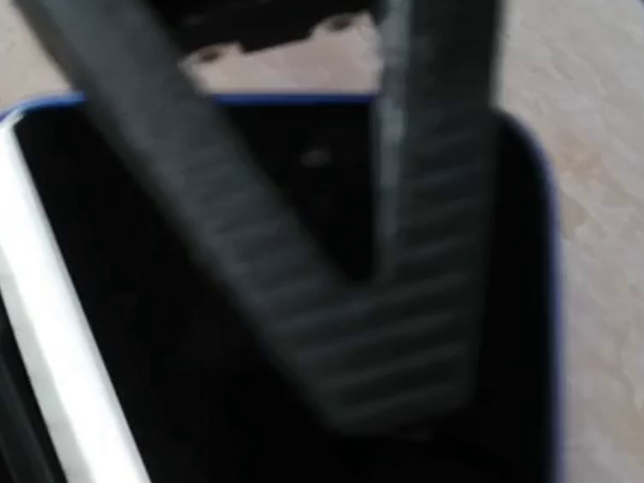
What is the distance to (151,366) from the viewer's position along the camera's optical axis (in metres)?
0.095

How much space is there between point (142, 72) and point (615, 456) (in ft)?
0.991

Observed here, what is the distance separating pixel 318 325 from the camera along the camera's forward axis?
0.087 meters

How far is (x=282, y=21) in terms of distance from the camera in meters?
0.118

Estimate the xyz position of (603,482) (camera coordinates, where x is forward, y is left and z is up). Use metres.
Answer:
(0.327, -0.111, -0.092)

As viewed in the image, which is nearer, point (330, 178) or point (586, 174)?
point (330, 178)

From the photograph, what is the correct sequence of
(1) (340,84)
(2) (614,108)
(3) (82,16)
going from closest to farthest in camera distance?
1. (3) (82,16)
2. (1) (340,84)
3. (2) (614,108)

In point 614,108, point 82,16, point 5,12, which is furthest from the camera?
point 614,108

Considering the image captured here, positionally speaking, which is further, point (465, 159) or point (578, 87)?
point (578, 87)

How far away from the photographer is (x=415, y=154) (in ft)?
0.291

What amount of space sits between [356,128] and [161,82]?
2.3cm

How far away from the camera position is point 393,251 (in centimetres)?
8.8

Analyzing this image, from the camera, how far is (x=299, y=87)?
1.371ft

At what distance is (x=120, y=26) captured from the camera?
8.6 cm

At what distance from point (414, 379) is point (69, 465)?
39mm

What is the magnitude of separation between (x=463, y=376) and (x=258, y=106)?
0.038m

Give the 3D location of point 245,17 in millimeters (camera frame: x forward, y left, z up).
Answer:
(115, 10, 30)

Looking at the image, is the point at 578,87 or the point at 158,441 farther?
the point at 578,87

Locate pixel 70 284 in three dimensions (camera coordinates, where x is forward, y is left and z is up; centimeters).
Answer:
(9.5, 2.8, -0.5)

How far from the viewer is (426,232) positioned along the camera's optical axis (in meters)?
0.088

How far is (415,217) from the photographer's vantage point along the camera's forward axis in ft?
0.289

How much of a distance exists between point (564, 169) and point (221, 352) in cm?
37.8

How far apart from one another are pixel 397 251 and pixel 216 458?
0.031 metres
